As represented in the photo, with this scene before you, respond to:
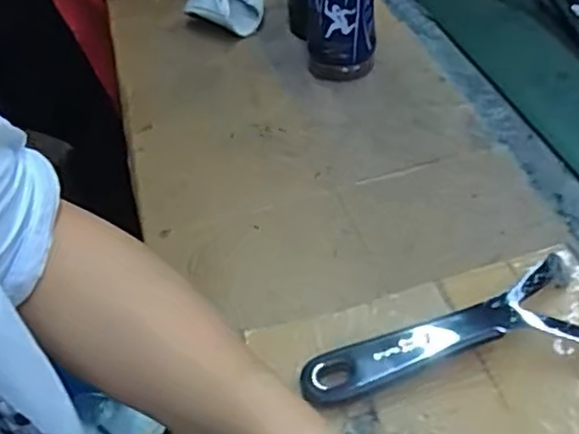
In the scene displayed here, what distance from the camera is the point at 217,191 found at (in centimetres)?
58.4

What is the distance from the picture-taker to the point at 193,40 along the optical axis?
775 mm

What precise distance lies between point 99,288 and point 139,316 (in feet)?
0.086

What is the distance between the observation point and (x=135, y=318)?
330 millimetres

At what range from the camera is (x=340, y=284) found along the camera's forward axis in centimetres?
48.8

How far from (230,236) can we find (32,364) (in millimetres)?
247

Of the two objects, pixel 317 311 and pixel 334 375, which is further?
pixel 317 311

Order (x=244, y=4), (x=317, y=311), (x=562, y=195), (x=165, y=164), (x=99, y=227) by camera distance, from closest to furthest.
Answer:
(x=99, y=227) → (x=317, y=311) → (x=562, y=195) → (x=165, y=164) → (x=244, y=4)

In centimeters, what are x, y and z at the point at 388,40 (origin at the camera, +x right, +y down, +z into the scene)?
(10.8, -19.2, 72.8)

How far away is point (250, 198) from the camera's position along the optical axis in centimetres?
56.9

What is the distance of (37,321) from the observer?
333 mm

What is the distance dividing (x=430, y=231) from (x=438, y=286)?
57 mm

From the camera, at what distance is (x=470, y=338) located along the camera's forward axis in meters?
0.419

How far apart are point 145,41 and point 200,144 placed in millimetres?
220

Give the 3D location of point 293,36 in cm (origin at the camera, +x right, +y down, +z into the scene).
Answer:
(0.5, -20.1, 74.9)

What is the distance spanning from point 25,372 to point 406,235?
11.81 inches

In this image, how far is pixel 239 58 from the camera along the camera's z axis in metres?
0.725

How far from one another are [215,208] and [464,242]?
20.6 cm

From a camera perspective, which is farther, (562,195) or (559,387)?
(562,195)

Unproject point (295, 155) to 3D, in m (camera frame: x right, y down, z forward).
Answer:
(0.005, -0.055, 0.602)

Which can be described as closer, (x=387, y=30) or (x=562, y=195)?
(x=562, y=195)

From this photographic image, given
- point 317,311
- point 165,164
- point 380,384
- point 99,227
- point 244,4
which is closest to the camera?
point 99,227

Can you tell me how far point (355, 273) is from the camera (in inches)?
19.43
